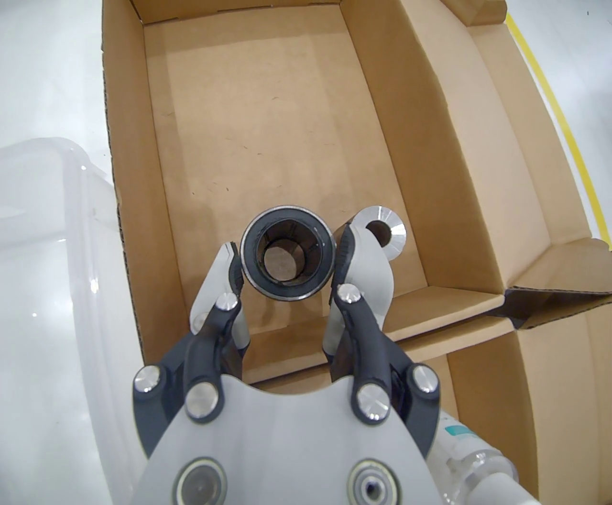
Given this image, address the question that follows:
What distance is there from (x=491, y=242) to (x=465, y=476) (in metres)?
0.126

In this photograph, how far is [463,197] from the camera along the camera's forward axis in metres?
0.150

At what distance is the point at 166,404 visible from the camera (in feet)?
0.208

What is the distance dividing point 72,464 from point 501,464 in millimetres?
290

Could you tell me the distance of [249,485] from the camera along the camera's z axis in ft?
0.143

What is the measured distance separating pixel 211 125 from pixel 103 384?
0.194 meters

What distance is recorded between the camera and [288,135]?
203mm

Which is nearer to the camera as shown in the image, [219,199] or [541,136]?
[219,199]

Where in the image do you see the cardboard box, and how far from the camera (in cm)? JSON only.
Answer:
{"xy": [267, 119], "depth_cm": 20.2}

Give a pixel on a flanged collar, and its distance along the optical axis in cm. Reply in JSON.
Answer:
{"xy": [385, 231], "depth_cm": 15.1}

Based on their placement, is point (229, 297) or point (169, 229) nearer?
point (229, 297)

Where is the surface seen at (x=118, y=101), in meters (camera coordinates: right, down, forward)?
(-0.114, -0.090, 0.137)

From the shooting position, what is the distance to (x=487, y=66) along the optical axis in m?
0.268

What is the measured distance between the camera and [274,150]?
0.200 m

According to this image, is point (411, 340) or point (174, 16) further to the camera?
point (174, 16)

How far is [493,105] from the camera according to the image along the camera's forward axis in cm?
23.3

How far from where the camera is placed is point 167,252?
0.532ft

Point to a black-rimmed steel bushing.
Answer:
[287, 286]

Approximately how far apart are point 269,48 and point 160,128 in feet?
0.421

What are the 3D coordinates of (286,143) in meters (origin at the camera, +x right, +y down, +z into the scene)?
(-0.011, -0.089, 0.202)
